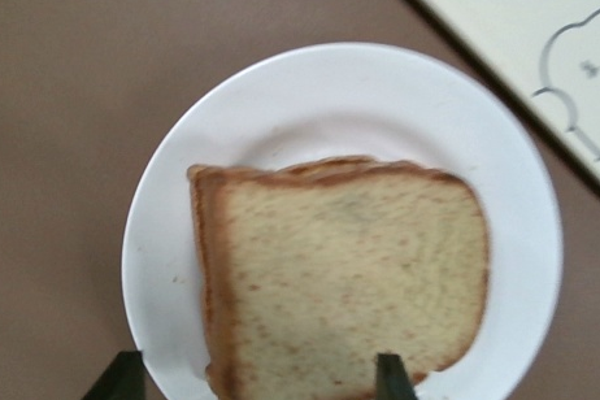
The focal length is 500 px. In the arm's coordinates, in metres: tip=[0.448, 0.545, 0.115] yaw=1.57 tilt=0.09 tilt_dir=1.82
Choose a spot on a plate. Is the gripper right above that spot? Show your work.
Plate: pixel (317, 101)
Spot straight below the gripper: (259, 310)
Gap right in the picture: about 0.031 m
Gap up in the picture: about 0.096 m
Picture right, in the arm's axes = (cos(yaw), sin(yaw)) = (cos(1.57), sin(1.57)) = (0.001, 1.000)
Picture up, in the arm's axes = (-sin(yaw), cos(yaw)) = (-1.000, 0.001)
Move = gap right * picture right + gap up * picture up = 0.031 * (0.001, 1.000) + 0.096 * (-1.000, 0.001) = (-0.096, 0.031) m
Goal = tip + move = (0.448, 0.545) + (-0.096, 0.031) = (0.352, 0.576) m
Distance to move = sqrt((-0.096)^2 + 0.031^2) = 0.101 m
Lined up (within 0.02 m)? 0.101 >= 0.02, so no
